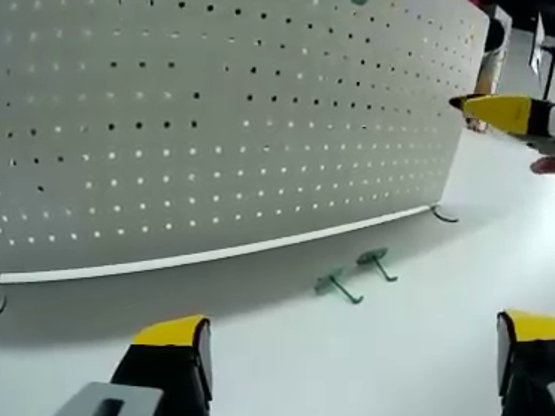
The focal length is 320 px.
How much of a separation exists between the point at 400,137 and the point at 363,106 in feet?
0.31

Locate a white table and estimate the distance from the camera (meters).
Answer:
[320, 388], 0.224 meters

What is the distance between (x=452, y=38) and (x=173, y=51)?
38.3cm

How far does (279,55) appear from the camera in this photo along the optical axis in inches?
10.85

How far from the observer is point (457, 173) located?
74.7 cm

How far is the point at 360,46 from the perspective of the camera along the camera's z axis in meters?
0.31

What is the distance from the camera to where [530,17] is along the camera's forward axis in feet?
10.36

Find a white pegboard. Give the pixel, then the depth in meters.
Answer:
(199, 75), 0.254 meters

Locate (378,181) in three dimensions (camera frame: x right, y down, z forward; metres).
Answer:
(0.141, -0.037, 0.428)

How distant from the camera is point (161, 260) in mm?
327

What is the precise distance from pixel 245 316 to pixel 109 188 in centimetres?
17.2

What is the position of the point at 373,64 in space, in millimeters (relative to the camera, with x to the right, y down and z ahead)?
(106, -165, 325)

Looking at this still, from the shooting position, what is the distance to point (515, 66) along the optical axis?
380.2cm

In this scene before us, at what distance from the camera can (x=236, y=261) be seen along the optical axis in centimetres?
36.1

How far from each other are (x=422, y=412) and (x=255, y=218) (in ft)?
0.86

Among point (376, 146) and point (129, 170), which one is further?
point (376, 146)

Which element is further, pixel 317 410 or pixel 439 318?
pixel 439 318

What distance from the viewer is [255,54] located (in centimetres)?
26.5
